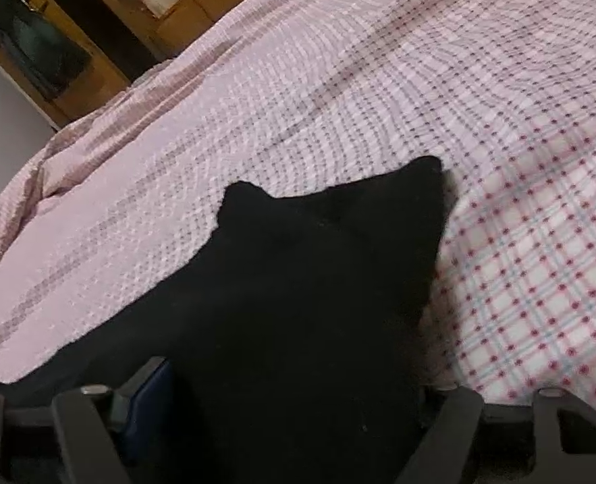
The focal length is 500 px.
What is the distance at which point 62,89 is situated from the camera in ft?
10.114

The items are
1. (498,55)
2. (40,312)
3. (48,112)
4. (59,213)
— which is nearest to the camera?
(498,55)

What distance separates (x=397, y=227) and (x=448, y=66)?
121 millimetres

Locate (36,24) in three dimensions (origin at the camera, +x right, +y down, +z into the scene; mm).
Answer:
(-1688, -1451, 2777)

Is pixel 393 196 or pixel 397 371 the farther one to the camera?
pixel 393 196

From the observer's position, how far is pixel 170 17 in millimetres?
2802

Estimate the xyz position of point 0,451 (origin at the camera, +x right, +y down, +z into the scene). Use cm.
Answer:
(-4.7, 3.4, 6.6)

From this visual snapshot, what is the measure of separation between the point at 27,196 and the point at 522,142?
4.122 ft

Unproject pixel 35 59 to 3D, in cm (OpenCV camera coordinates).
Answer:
(-174.1, -124.6, 290.7)

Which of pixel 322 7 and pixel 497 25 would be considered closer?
pixel 497 25

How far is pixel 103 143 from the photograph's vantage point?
1.024 metres

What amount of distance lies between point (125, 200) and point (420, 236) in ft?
1.248

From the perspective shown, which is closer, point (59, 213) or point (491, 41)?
point (491, 41)

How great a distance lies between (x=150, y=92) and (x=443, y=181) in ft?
3.123

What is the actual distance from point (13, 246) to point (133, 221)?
0.860 meters

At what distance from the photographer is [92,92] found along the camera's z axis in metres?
3.181

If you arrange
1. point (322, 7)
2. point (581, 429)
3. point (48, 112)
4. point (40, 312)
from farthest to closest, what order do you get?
point (48, 112), point (322, 7), point (40, 312), point (581, 429)

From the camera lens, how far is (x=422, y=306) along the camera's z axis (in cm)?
13.5

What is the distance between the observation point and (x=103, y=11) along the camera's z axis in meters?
3.139

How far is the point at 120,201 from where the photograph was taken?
0.477m

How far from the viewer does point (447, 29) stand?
0.264 m

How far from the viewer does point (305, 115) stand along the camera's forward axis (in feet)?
1.013

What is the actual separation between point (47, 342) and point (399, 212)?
30.5 centimetres
